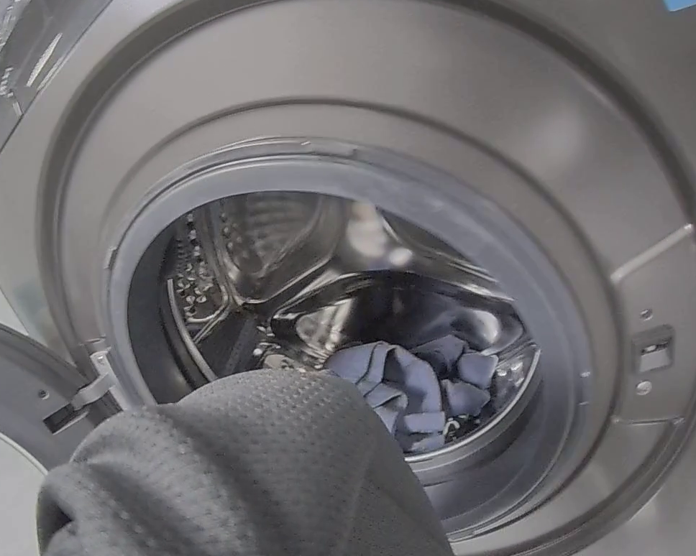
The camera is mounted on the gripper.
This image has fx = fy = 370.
Could you tell me how far apart point (372, 110) and point (413, 366) really are? No need to be exact.
I get 34 cm.
How far are point (223, 182) and point (244, 343) from each other? No need to be exact.
Just about 40 cm.
What distance is point (215, 172) from the camera at? No need to be exact.
Around 17 cm.
Need depth of point (244, 343) from the camera. No need to be exact.
Maybe 53 cm.
Checking: how far is point (372, 110) from my camera right now? No need to be exact.
Roughly 15 cm.
Work out how far point (413, 366) is from the camera's viewpoint. No need to be exact.
It's about 43 cm away.
I'm trying to figure out if point (8, 335) or point (223, 182) is closer to the camera. Which?
Point (223, 182) is nearer.
At what distance from the camera does point (493, 365) appear? No need to be exact.
That's 50 cm.
